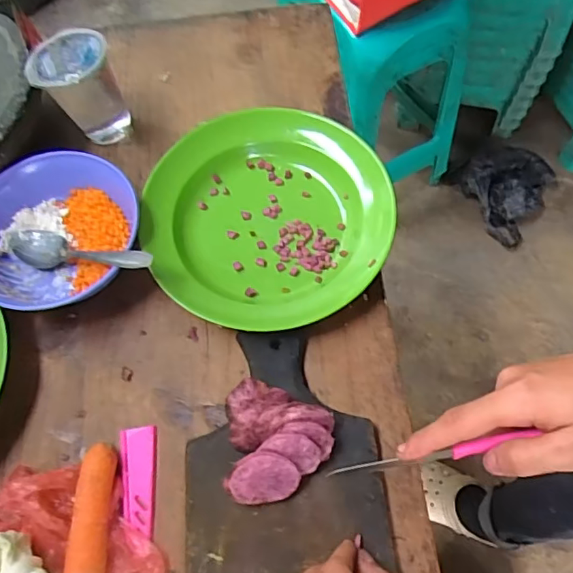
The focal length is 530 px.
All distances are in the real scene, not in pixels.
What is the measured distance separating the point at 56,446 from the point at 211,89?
390 mm

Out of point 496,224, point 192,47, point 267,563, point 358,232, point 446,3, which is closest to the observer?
point 267,563

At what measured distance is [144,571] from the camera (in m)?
0.365

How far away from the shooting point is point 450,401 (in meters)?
1.262

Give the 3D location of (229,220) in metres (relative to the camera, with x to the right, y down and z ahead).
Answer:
(-0.053, -0.062, 0.491)

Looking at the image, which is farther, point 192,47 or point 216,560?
point 192,47

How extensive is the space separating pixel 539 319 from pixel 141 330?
118.5 cm

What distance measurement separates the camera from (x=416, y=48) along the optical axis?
3.506 ft

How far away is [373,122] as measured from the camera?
1167mm

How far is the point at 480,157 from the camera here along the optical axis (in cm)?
154.0

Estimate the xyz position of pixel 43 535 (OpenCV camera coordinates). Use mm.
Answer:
(-174, 179, 378)

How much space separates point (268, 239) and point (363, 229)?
8.5 cm

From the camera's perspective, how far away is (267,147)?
1.666 feet

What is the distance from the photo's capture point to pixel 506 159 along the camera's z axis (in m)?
1.544

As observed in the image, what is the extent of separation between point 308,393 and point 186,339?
113 millimetres

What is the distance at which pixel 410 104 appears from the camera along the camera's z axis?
5.238ft

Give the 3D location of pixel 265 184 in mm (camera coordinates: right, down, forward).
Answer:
(-20, -98, 506)

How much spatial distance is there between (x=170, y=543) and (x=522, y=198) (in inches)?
53.30

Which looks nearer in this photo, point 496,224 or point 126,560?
point 126,560

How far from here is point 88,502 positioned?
1.206 feet

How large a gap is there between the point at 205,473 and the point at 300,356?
11.3 centimetres

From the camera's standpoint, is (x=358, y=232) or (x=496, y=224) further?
(x=496, y=224)

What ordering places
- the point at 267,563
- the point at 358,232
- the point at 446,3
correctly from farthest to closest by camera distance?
1. the point at 446,3
2. the point at 358,232
3. the point at 267,563
